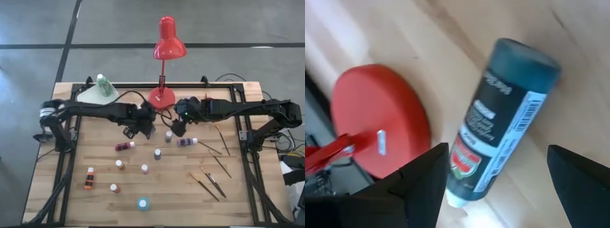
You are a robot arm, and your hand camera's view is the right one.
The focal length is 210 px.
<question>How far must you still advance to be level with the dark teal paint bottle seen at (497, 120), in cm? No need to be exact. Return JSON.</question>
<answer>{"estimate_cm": 4}</answer>
